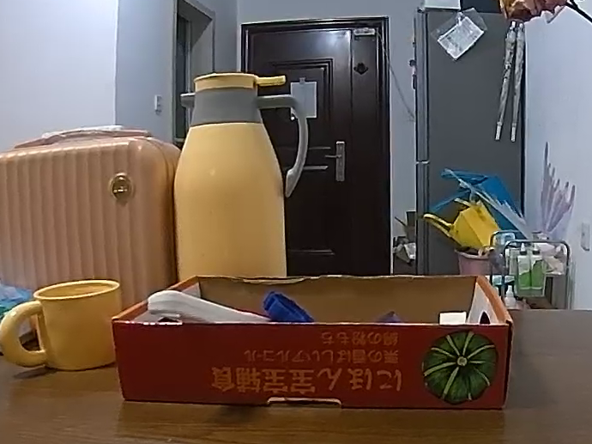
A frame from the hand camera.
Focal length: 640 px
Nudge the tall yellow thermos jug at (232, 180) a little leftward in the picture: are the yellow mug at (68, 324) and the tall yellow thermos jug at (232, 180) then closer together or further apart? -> closer together
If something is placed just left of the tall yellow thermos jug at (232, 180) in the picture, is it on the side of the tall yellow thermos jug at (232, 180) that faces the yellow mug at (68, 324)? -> yes
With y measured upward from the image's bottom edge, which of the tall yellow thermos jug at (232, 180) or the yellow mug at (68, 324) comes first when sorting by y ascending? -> the yellow mug
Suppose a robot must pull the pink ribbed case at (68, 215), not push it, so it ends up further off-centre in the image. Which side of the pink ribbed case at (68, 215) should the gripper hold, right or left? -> left
